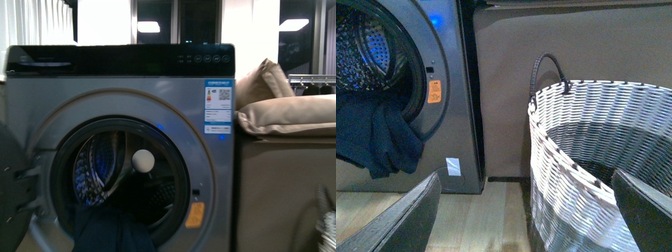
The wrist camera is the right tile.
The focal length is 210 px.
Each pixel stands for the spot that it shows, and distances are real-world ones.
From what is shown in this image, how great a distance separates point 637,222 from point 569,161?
0.19 metres

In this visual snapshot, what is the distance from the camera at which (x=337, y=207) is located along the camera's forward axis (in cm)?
72.5

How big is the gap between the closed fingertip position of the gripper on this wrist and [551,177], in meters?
0.23

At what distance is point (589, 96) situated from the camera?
1.654 ft

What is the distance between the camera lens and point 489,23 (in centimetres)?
44.2

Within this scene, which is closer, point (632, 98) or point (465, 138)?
point (632, 98)

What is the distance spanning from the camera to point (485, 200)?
28.98 inches

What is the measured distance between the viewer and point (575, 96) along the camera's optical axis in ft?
1.65

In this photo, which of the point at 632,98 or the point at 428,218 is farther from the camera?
the point at 632,98

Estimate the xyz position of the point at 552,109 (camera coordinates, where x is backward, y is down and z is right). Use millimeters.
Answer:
(-514, -48, 117)

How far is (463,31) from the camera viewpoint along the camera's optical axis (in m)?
0.46

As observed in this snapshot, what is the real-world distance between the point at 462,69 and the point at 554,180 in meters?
0.34

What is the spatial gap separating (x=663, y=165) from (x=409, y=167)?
70.0 cm

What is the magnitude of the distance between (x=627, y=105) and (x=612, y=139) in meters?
0.11

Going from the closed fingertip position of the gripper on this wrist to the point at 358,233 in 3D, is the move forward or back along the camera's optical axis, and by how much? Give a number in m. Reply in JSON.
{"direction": "back", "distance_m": 0.036}

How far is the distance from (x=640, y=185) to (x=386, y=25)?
556 mm

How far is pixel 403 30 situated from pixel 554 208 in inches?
19.04

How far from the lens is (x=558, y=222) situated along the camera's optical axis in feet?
1.15

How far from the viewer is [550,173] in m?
0.31

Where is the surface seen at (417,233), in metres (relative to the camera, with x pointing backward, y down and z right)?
(-0.079, 0.040, -0.033)

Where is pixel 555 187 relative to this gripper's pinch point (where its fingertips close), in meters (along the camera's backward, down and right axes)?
(-0.211, 0.065, 0.069)

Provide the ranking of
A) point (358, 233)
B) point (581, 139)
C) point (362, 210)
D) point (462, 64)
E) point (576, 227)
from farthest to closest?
point (362, 210) > point (581, 139) > point (462, 64) > point (576, 227) > point (358, 233)

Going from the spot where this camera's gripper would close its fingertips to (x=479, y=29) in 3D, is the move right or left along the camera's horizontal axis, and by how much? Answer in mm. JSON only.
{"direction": "left", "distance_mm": 61}

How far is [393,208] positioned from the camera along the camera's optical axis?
0.245 feet

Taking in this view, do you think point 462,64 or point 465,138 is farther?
point 465,138

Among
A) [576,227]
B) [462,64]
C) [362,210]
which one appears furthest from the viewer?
[362,210]

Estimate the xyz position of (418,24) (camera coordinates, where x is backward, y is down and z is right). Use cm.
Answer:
(-45.1, -22.5, -18.6)
